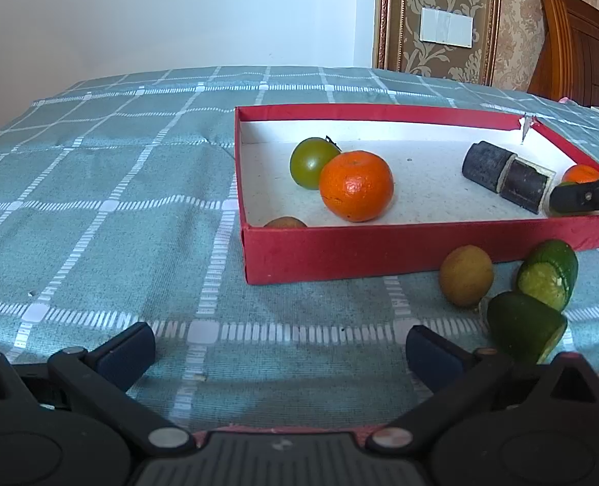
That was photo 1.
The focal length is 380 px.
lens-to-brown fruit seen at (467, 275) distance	16 centimetres.
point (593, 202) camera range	18 centimetres.
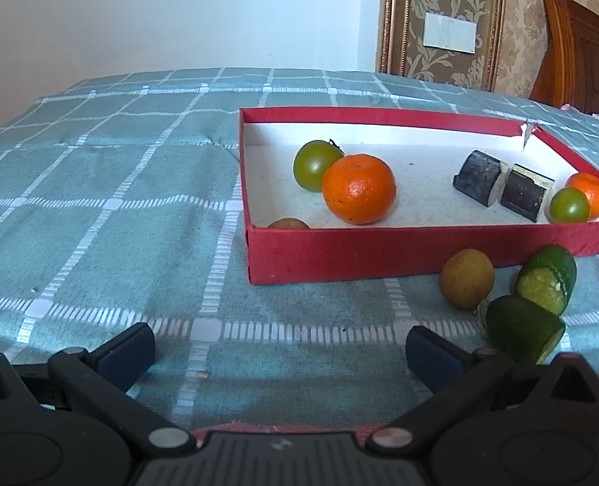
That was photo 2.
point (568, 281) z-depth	16 centimetres.
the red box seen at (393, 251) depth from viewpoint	18 centimetres.
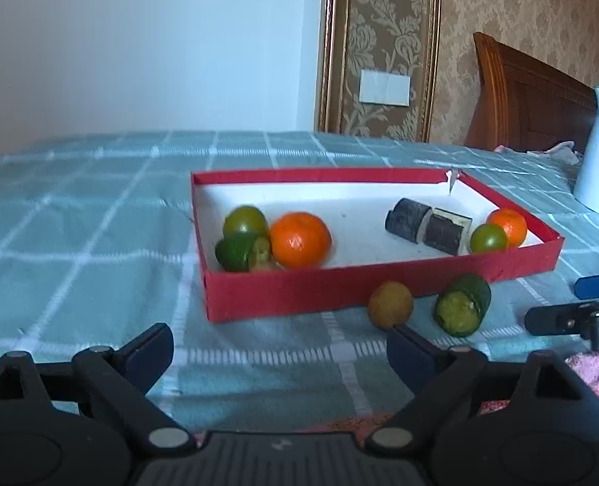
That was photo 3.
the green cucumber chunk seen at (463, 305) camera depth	21 centimetres.
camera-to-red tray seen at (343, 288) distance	23 centimetres.
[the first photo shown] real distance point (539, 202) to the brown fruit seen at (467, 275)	13 centimetres.
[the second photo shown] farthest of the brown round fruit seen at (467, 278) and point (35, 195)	Point (35, 195).
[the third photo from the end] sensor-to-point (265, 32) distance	79 centimetres.
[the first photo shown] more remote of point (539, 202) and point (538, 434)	Point (539, 202).
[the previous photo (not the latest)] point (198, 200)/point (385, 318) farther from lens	Point (198, 200).
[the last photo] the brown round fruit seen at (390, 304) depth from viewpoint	21 centimetres.
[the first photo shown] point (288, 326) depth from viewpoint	16 centimetres.
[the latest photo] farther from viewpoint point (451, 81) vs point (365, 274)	Point (451, 81).
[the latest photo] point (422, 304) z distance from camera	25 centimetres.
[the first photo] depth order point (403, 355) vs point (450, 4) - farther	Point (450, 4).
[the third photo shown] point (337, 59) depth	88 centimetres.
